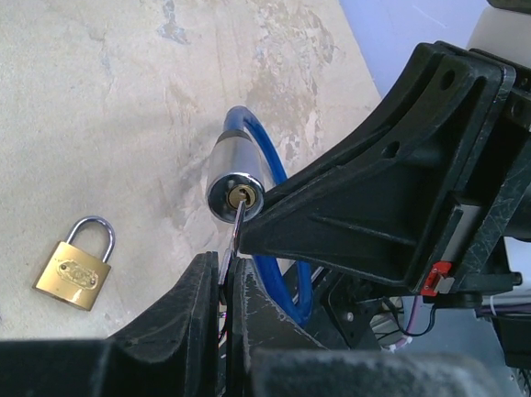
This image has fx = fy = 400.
- Quick check: width of the brass padlock at x=70, y=281?
A. 35 millimetres B. 58 millimetres C. 21 millimetres
- A
- How much does the brass padlock at x=70, y=281 measure along its longest side?
A. 58 millimetres B. 96 millimetres
- A
